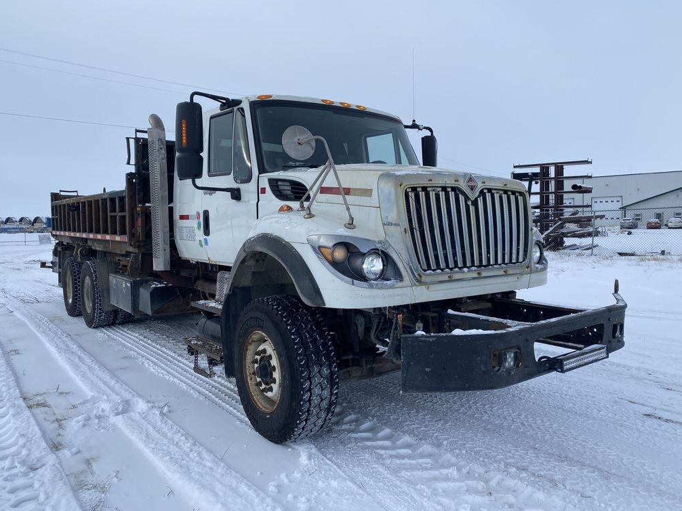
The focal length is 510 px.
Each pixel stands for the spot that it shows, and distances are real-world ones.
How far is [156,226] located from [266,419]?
3111mm

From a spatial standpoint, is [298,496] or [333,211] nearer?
[298,496]

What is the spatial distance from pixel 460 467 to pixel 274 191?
2447 mm

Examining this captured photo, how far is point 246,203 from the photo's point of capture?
14.8 feet

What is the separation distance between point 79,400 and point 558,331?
4016 mm

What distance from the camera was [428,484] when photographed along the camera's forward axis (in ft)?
10.2

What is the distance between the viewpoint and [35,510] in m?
2.88

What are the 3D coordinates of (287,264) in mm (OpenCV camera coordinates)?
(-366, 62, 3492)

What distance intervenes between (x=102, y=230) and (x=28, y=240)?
137 ft

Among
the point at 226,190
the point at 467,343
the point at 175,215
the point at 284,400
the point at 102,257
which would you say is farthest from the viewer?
the point at 102,257

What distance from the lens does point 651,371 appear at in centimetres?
519

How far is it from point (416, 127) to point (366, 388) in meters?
2.91

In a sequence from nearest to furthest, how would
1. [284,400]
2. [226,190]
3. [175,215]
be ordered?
[284,400] < [226,190] < [175,215]

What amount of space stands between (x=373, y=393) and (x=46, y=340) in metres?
4.77

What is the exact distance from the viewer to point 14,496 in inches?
119

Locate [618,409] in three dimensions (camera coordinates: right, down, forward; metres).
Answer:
(2.30, 1.28, 4.26)

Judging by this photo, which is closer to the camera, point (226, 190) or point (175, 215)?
point (226, 190)

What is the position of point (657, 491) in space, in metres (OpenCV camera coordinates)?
(1.86, 1.39, 3.02)

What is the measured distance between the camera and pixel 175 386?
500 cm

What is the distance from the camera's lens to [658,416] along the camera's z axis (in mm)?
4090

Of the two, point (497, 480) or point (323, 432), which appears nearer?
point (497, 480)

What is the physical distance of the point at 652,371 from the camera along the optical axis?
5.19m

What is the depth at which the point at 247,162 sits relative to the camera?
4.48m
